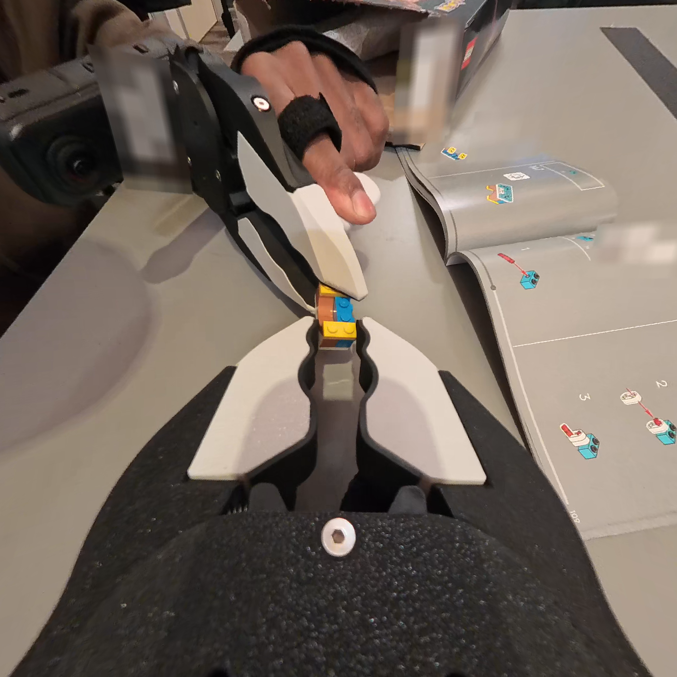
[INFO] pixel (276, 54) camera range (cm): 15.1
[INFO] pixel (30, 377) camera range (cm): 19.0
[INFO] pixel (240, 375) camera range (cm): 9.1
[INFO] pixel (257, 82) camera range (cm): 12.2
